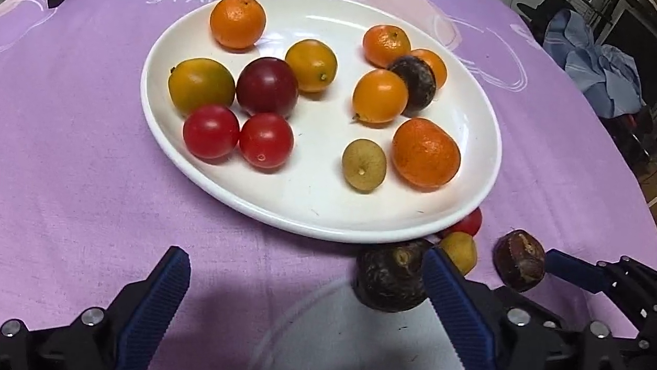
The tan round fruit @ (363, 159) is where the red cherry tomato @ (264, 135) has to end up. Which way does it move, left or right? Answer: right
Going by the picture alone, is the white plate @ (308, 197) up or down from the red cherry tomato @ (264, 135)? One word. Answer: down
Is the tan round fruit @ (363, 159) less than 5.9 centimeters in width? (yes/no) Answer: yes
Is the red cherry tomato @ (264, 135) more than 4 centimeters wide from edge to edge? (yes/no) Answer: no
